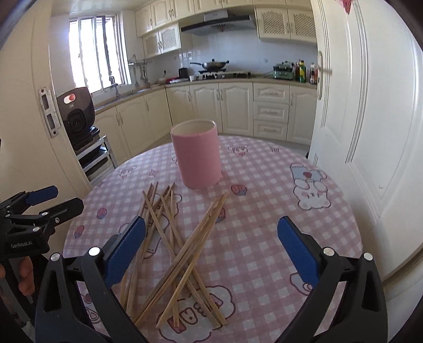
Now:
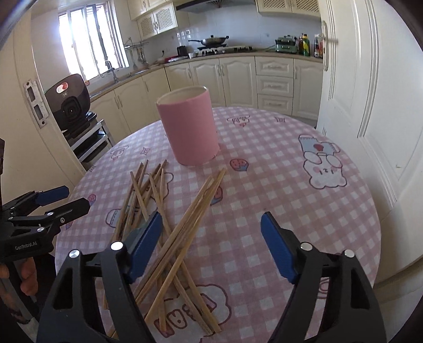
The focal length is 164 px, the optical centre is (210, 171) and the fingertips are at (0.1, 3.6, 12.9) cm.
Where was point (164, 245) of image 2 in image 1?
[178, 254]
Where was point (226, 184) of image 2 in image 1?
[228, 205]
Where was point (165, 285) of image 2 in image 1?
[179, 287]
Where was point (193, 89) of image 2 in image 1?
[202, 121]
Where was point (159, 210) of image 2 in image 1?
[171, 226]
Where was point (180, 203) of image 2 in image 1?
[189, 220]
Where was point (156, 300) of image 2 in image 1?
[172, 300]
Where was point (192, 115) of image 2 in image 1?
[202, 146]
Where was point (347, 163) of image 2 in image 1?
[332, 187]
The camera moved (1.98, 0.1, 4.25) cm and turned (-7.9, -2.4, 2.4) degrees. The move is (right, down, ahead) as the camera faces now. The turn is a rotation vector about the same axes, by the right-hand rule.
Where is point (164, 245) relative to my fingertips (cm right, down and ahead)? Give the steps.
Same point in image 1: (178, 254)
Lens distortion: significant, but it mostly cancels in the depth
Corrected for the turn = (178, 254) rotated by (7.9, 2.4, -2.4) degrees = (190, 228)
Parallax in x = 190 - 164 = 26 px
Pixels from centre = 190 - 210 = -20 px
Depth = (focal length × move right - pixels from centre × move ahead) / parallax = (164 × 1.98 - (-20) × 4.25) / 26 = (324.72 - (-85)) / 26 = 409.72 / 26 = 15.8 cm
Right of the camera ≈ -5.0 cm
Down from the camera ≈ 7.9 cm
Offset = (right, down, depth) - fingertips = (-5.0, 7.9, 15.8) - (0.1, 3.6, 12.9) = (-5.1, 4.3, 2.9) cm
Between the fingers? no
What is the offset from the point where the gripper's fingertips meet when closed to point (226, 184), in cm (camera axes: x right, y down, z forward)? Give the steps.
Same point in image 1: (228, 205)
Lens distortion: small
Corrected for the turn = (228, 205) rotated by (7.9, 2.4, -2.4) degrees = (236, 181)
Parallax in x = 236 - 226 = 10 px
Pixels from centre = 236 - 210 = 26 px
Depth = (focal length × move right - pixels from centre × move ahead) / parallax = (164 × 1.98 - 26 × 4.25) / 10 = (324.72 - 110.5) / 10 = 214.22 / 10 = 21.4 cm
Right of the camera = (x - centre x) × depth / focal length = (226 - 210) × 21.4 / 164 = 2.1 cm
Down from the camera = (y - centre y) × depth / focal length = (184 - 171) × 21.4 / 164 = 1.7 cm
Offset = (right, down, depth) - fingertips = (2.1, 1.7, 21.4) - (0.1, 3.6, 12.9) = (2.0, -1.9, 8.5) cm
Between the fingers? no
